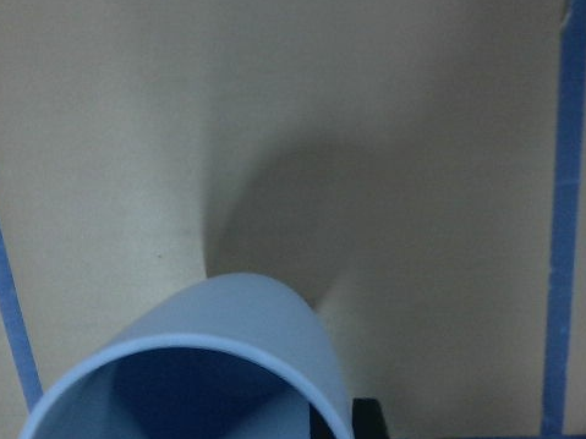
[request] Any idea how far point (x=395, y=105) is from point (x=237, y=39)? (in mm) Spell it out.
[reply] sixty-eight millimetres
[request] Any idea how far point (x=226, y=147) is from point (x=146, y=105)? (in mm) Spell it out.
[reply] thirty-eight millimetres
[request] Any idea how far point (x=466, y=383) is from point (x=201, y=93)? (in mm) Spell it out.
[reply] one hundred seventy-six millimetres
[request] Estimate how far from the lens point (x=201, y=93) is. (in mm) Spell it out.
[reply] two hundred thirty-five millimetres
